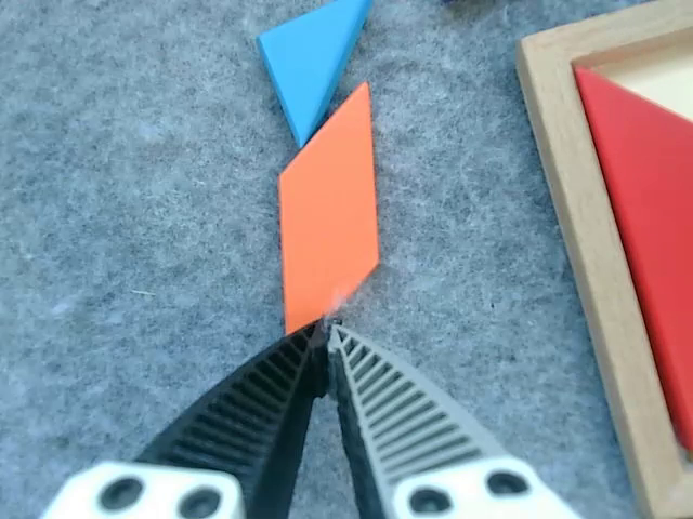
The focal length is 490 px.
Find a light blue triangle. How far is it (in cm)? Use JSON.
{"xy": [314, 53], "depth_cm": 12.9}
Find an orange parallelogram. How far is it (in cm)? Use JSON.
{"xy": [328, 223], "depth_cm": 12.4}
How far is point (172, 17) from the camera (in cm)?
14.2
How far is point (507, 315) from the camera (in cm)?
12.7
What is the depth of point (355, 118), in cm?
12.6
